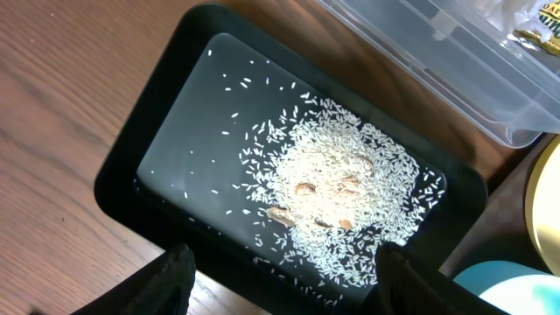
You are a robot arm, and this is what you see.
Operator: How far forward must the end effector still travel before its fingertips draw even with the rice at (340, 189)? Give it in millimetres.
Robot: About 138mm
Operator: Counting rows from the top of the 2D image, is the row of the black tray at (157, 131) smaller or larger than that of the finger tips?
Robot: Smaller
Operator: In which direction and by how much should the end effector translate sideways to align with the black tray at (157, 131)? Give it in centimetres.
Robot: Left by 11.2cm
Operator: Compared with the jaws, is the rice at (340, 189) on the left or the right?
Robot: Right
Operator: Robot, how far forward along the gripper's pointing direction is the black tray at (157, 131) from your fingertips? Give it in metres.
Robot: About 0.168m
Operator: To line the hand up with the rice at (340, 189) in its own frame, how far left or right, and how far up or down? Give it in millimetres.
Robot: Right by 51mm; down by 60mm
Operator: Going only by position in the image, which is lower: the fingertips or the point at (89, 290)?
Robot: The point at (89, 290)
